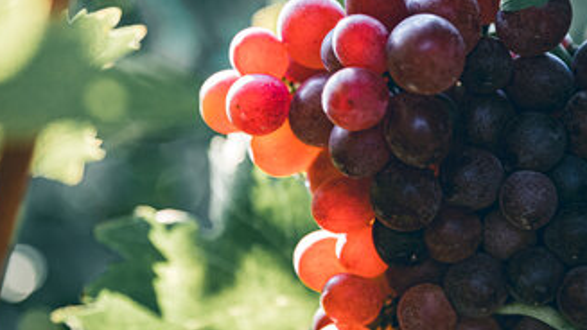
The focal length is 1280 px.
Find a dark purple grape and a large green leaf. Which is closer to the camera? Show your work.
Dark purple grape: pixel (426, 54), depth: about 25.6 cm
Large green leaf: pixel (191, 300), depth: about 35.1 cm
Compare the depths: 25.6 < 35.1
Answer: dark purple grape
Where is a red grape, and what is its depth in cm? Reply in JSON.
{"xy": [307, 26], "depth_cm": 28.4}
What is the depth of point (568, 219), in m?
0.271
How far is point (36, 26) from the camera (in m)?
0.202
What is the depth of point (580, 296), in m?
0.264
